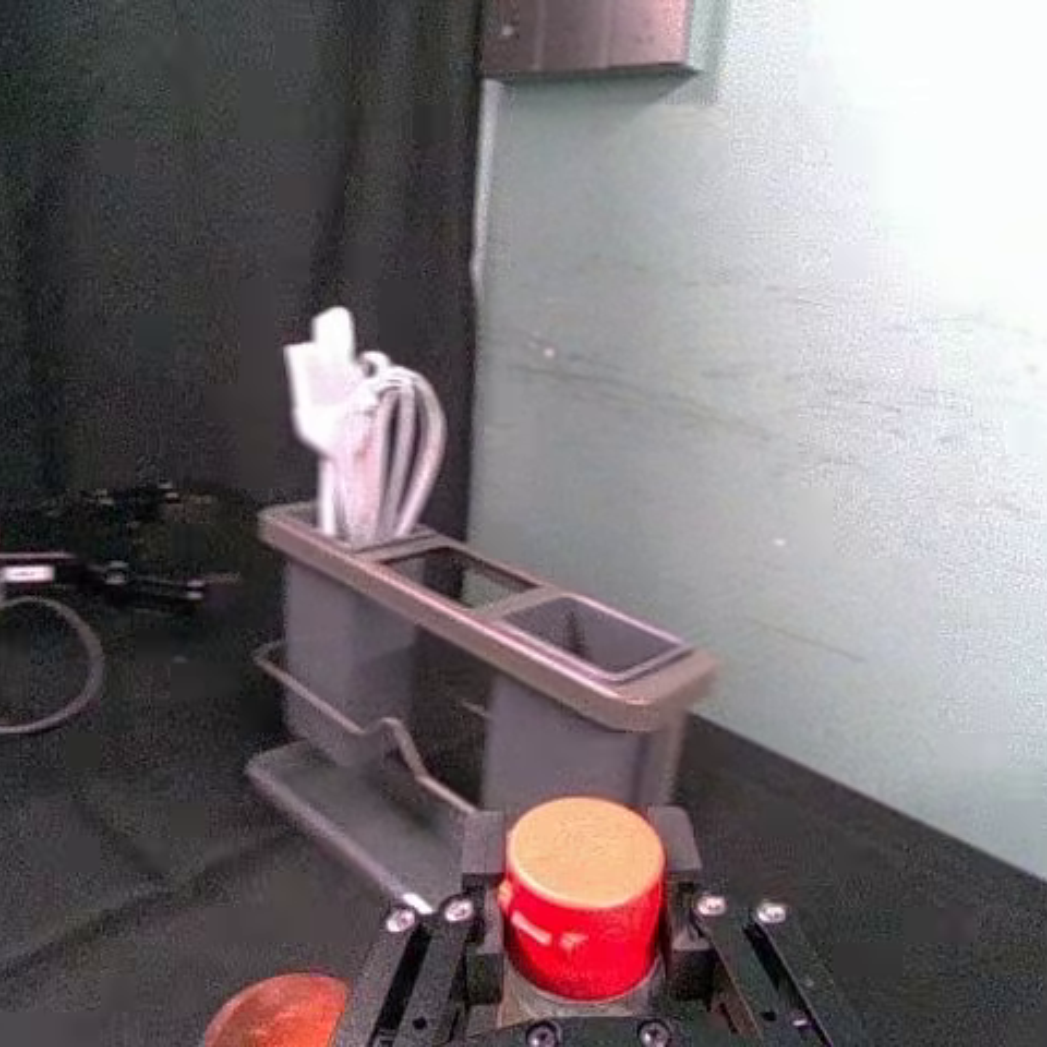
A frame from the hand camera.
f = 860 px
So how far away from us is the red cap seen at (x=583, y=899) in this picture?
a: 72 millimetres
b: 25 millimetres
c: 42 millimetres
d: 124 millimetres
d
how wide would u say the red cap seen at (x=583, y=899) is
a: 25 millimetres
b: 38 millimetres
c: 57 millimetres
d: 86 millimetres
a
